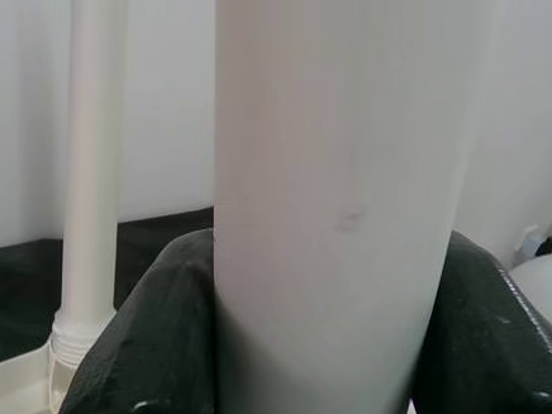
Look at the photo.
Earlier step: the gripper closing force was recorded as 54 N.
How far does the camera sit from the point at (295, 398)? [inches] Answer in a sentence. That's 2.7 inches.
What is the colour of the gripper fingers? The gripper fingers are black.
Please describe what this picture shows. A pale cylindrical object is positioned between two dark gripper fingers, with a slimmer pale upright post standing on the left before a light background.
From the camera's point of view, is the leg seen at (343, 171) more than 1 inch away? Reply YES or NO. YES.
Quick one: depth of the point at (420, 223)? [inches] Tell me briefly. Roughly 2.4 inches from the viewpoint.
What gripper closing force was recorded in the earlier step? 54 N
